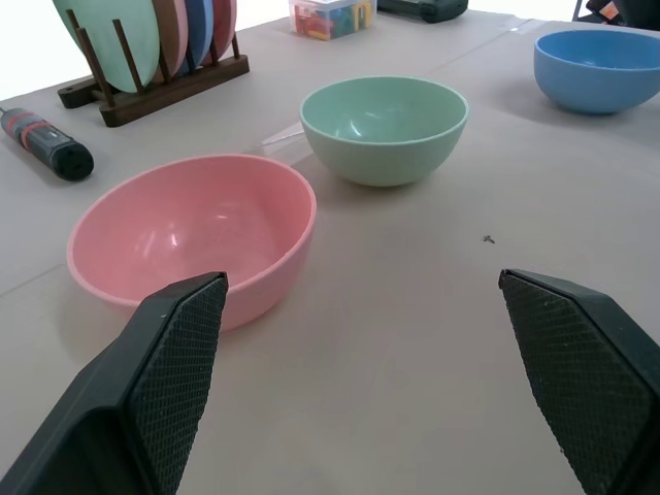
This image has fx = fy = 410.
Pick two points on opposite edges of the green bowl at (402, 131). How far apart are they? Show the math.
Actual size ≈ 11.2 cm
Edges: (304, 131), (462, 131)
Size in pixels = 462 - 304 = 158 px
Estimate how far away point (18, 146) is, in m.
0.434
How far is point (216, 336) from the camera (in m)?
0.094
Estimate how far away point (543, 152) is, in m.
0.356
